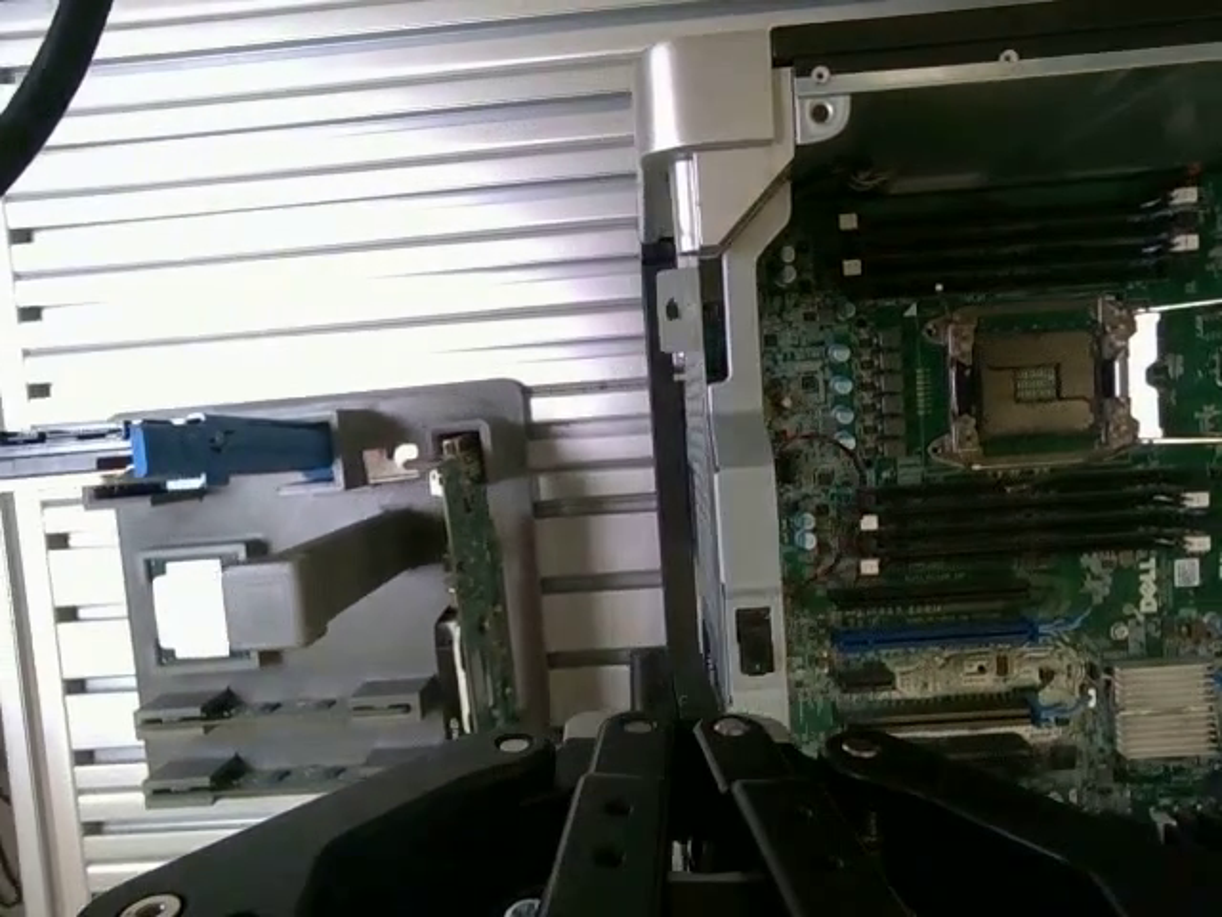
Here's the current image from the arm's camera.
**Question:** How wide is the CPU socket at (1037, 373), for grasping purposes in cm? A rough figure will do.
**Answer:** 8

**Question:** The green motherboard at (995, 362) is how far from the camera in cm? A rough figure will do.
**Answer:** 35

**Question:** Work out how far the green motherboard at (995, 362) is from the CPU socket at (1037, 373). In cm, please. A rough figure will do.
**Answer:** 2

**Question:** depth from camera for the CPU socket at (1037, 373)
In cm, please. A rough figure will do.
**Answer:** 35

